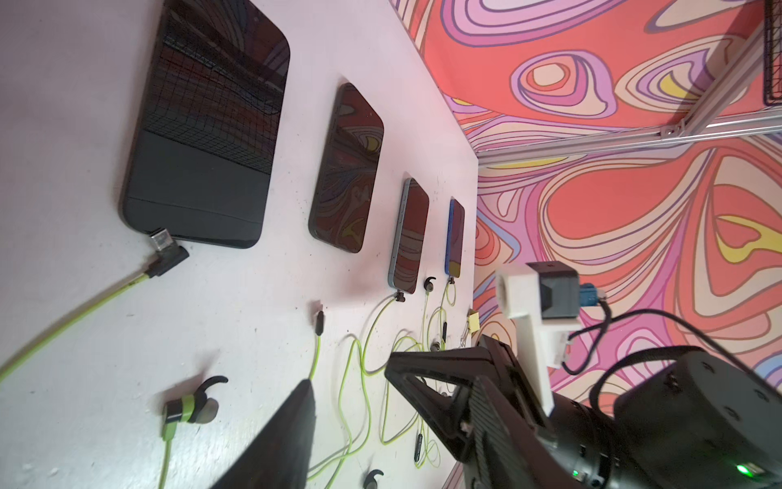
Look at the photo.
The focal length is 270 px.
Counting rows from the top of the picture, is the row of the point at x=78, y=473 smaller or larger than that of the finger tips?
larger
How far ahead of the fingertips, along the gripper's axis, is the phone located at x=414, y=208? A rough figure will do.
around 31 cm
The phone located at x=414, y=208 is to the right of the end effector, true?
yes
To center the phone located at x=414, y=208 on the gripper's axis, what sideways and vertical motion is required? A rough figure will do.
right by 3 cm; down by 5 cm
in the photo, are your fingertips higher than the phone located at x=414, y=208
no
